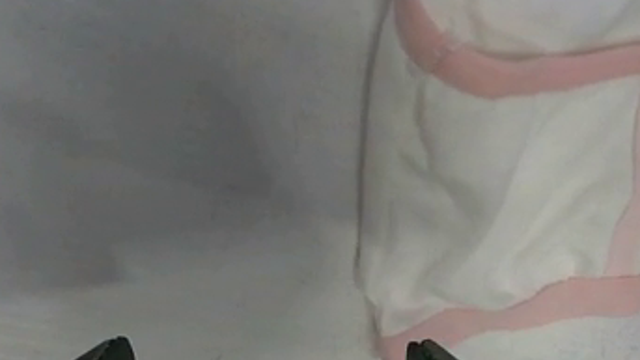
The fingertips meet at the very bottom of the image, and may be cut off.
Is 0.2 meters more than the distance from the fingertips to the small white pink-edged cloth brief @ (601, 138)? yes
